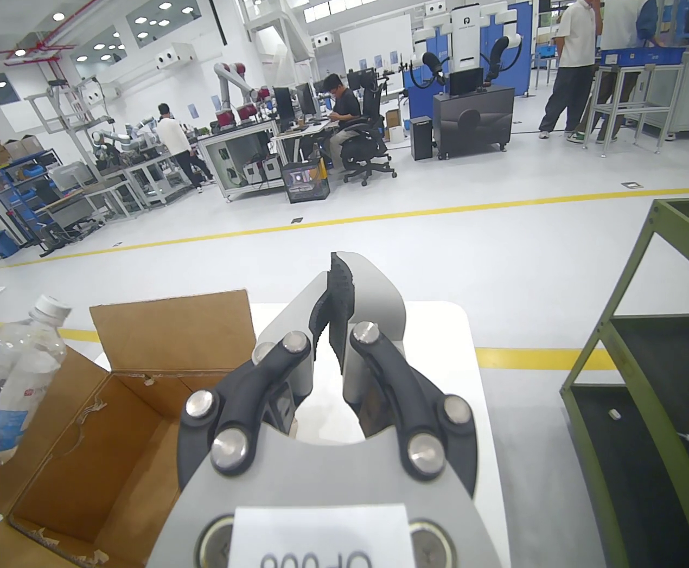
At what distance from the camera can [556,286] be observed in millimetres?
1424

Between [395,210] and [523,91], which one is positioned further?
[523,91]

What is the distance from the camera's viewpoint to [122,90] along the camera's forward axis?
527.6 cm

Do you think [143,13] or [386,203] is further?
[143,13]

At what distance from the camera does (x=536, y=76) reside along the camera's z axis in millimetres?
5118

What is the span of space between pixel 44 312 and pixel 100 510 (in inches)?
15.20

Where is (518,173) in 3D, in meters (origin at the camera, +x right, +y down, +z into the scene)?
(1.754, -1.109, 2.588)

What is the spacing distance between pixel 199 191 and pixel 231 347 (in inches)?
207.84

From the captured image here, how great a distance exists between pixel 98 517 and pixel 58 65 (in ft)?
31.422

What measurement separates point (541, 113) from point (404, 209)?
3.785m

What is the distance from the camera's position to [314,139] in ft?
10.061

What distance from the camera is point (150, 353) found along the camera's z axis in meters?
0.396

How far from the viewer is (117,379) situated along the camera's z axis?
431 millimetres

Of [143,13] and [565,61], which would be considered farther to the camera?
[143,13]

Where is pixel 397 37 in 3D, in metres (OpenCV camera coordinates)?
(1.027, -4.769, 4.663)

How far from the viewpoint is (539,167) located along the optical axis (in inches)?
103.21

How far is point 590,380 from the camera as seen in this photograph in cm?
101.4

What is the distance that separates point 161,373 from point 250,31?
6853mm

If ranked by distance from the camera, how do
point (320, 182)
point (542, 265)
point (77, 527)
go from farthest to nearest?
point (320, 182)
point (542, 265)
point (77, 527)

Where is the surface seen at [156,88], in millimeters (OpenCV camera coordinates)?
(-4278, -4421, 5238)

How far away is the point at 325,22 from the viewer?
15.862ft

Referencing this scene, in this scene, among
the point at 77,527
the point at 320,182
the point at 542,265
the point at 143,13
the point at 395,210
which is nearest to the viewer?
the point at 77,527

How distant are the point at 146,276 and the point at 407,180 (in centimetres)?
292.2
